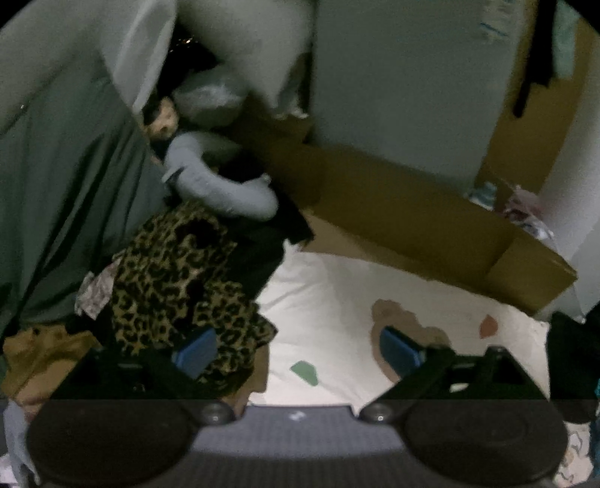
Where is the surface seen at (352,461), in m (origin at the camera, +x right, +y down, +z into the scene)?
(0.009, 0.038, 0.040)

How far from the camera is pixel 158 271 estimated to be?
338 mm

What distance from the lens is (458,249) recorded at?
2.119 feet

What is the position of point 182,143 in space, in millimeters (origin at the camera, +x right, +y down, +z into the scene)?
(-272, -246, 542)

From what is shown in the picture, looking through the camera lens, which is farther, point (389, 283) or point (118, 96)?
point (389, 283)

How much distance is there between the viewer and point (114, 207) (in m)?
0.435

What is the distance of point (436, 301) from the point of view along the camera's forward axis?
1.939 feet

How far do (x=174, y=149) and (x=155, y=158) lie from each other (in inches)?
1.99

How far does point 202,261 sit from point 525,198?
0.850 meters

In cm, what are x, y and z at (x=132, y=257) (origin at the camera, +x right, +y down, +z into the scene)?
(-26.6, 0.5, 37.3)

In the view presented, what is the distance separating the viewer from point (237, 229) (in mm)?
549

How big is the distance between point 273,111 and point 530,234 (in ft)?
2.252

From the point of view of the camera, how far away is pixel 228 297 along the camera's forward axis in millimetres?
420

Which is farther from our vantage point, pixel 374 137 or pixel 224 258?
pixel 374 137

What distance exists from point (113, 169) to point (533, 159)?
1.110 metres

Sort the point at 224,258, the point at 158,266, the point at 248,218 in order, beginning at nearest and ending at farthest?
1. the point at 158,266
2. the point at 224,258
3. the point at 248,218

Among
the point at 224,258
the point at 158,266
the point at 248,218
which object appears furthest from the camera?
the point at 248,218

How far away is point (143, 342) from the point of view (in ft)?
1.071

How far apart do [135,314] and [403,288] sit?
54.2 cm

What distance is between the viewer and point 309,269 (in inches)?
24.26

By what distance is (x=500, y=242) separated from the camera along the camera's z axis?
0.566 metres

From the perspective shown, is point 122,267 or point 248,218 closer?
point 122,267

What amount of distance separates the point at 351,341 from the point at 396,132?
0.461 meters
